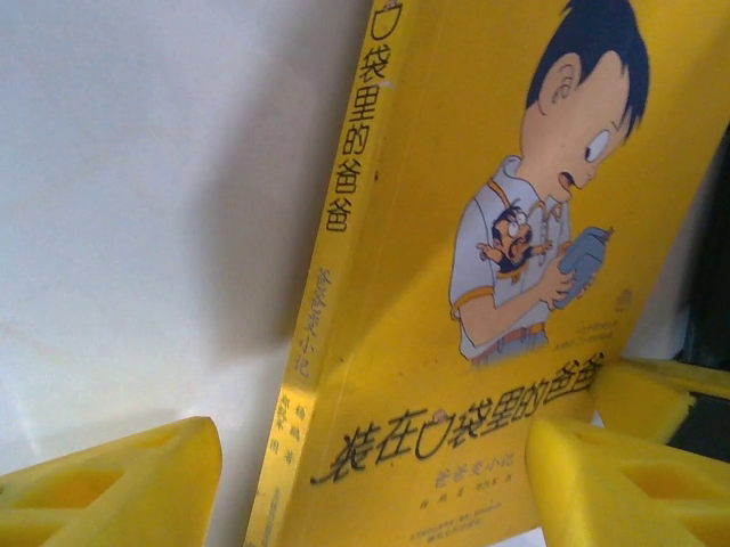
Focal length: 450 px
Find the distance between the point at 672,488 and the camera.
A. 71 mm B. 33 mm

A. 71 mm

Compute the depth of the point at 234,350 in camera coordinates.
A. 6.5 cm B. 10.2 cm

B. 10.2 cm

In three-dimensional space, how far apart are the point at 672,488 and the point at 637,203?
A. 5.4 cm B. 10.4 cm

B. 10.4 cm

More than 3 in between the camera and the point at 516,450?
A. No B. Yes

B. Yes

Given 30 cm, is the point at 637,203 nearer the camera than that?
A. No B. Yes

B. Yes

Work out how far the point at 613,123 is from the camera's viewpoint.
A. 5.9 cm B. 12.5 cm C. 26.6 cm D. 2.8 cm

B. 12.5 cm

